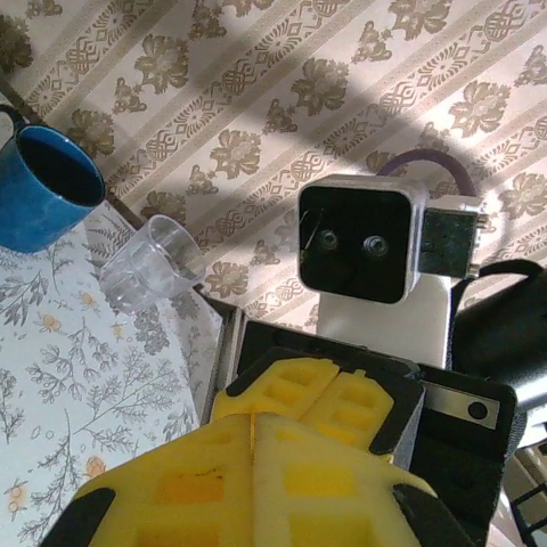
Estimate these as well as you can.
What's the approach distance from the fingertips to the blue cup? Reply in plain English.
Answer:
Along where the gripper points, the separation between its tips and the blue cup is 28 cm.
